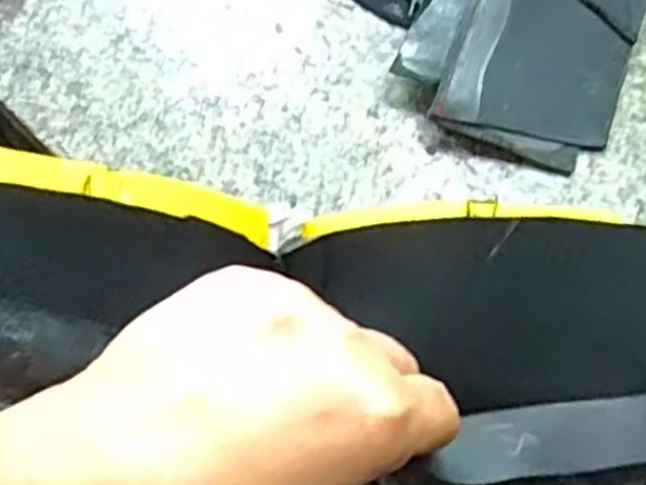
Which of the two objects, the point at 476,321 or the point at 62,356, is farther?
the point at 476,321

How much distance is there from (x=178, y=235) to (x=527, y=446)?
14.4cm

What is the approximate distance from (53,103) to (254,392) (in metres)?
0.195

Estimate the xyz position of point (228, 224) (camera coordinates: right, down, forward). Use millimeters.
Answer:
(-33, -6, 269)

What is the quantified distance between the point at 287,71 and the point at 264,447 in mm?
204

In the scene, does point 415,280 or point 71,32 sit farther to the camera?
point 71,32

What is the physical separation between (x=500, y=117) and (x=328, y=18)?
0.096m

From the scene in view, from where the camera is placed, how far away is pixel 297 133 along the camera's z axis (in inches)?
13.27

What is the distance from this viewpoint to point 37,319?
215mm

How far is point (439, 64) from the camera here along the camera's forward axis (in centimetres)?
33.8

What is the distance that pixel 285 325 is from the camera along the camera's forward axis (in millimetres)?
214

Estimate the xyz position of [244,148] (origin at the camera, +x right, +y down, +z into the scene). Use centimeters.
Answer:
(-3.4, -4.1, 33.2)

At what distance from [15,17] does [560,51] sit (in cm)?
25.4

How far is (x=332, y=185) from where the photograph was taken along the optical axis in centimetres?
32.8

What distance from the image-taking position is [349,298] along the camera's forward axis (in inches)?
11.45

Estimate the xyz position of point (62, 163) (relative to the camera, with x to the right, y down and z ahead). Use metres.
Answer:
(-0.084, -0.025, 0.241)

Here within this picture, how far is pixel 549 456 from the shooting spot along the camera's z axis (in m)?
0.281

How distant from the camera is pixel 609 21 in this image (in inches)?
14.11

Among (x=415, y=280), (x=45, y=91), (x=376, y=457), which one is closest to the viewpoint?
(x=376, y=457)

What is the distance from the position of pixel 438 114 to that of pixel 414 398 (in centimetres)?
15.2

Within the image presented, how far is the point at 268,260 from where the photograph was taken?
28.1cm

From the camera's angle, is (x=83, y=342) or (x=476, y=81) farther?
(x=476, y=81)

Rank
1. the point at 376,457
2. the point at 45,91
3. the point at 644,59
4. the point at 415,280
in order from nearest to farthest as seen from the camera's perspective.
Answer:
the point at 376,457
the point at 415,280
the point at 45,91
the point at 644,59
